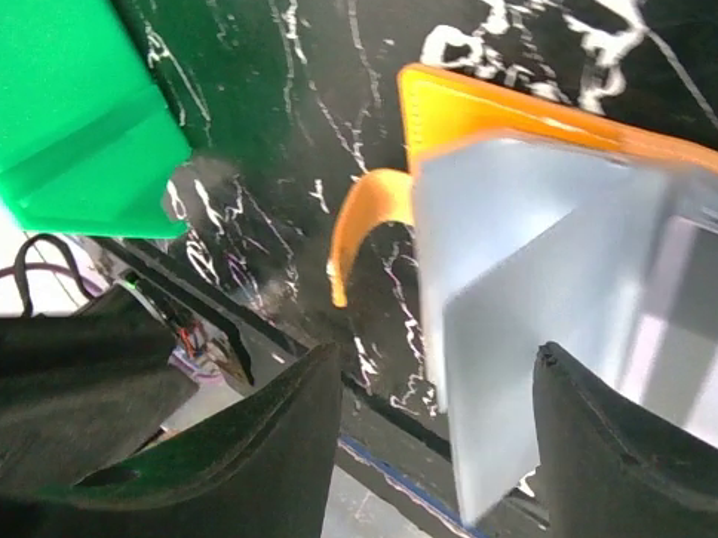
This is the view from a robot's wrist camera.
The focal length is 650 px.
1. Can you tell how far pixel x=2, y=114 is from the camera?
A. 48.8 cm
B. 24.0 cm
B. 24.0 cm
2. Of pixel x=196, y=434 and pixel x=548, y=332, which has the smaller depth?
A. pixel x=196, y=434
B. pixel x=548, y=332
A. pixel x=196, y=434
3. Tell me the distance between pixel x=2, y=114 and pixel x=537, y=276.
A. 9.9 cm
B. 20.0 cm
B. 20.0 cm
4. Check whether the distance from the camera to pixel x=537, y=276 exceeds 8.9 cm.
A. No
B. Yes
B. Yes
